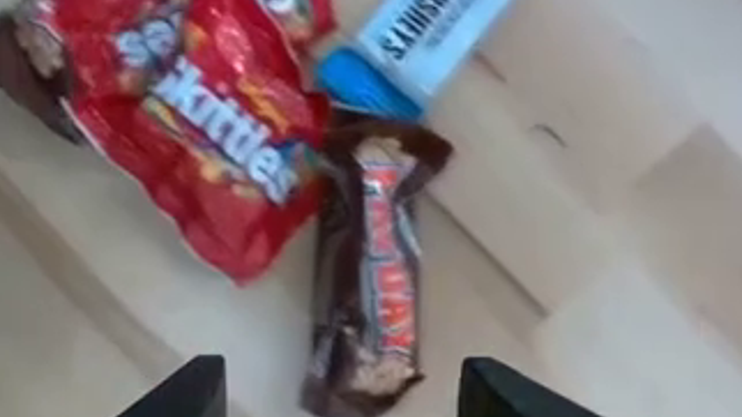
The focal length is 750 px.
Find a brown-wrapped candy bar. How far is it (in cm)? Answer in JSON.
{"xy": [383, 153], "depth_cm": 21.7}
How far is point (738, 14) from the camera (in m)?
0.224
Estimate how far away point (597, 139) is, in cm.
23.1
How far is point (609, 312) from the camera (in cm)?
23.5
